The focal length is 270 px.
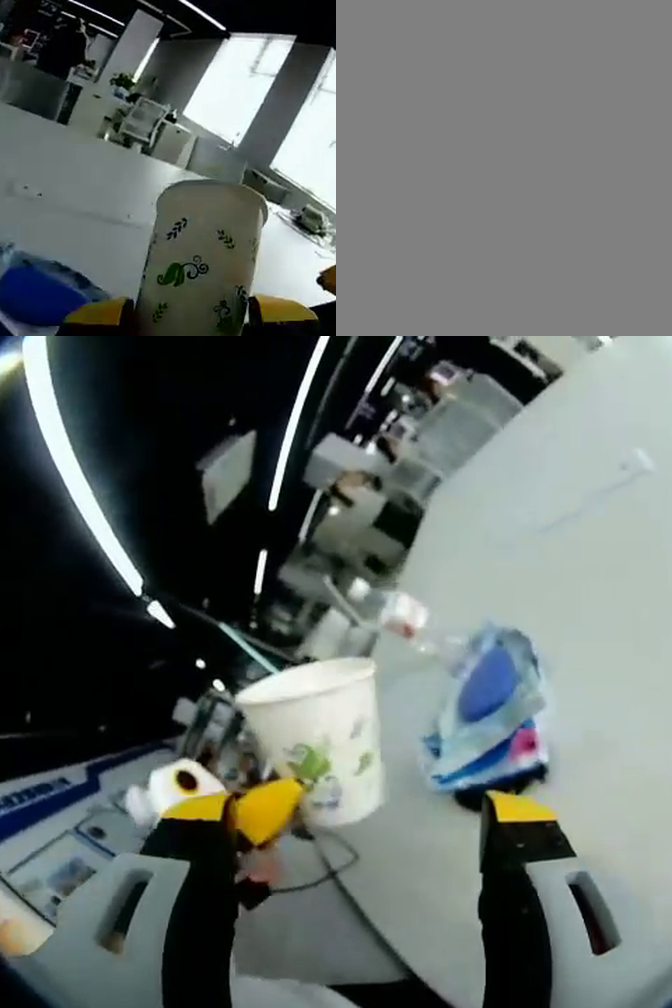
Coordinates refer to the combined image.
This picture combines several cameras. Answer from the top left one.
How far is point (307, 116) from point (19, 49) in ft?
9.89

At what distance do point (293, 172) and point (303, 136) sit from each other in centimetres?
40.9

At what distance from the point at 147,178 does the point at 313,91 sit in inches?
102.54

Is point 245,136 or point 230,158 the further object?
point 245,136

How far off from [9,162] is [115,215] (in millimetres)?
268

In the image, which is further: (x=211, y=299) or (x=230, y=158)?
(x=230, y=158)

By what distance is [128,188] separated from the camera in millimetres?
725

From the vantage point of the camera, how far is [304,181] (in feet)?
8.05

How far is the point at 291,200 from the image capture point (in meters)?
2.46

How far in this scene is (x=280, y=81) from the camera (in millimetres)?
3048

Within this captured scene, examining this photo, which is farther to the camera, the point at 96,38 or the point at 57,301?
the point at 96,38

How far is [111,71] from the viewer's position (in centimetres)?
540.1

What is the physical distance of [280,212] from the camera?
1.50m

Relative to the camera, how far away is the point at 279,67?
124.17 inches

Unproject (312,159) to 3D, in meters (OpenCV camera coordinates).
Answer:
(1.472, -0.099, 2.449)

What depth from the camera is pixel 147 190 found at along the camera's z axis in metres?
0.79

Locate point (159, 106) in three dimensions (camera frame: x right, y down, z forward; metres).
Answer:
(-0.111, -0.786, 3.373)
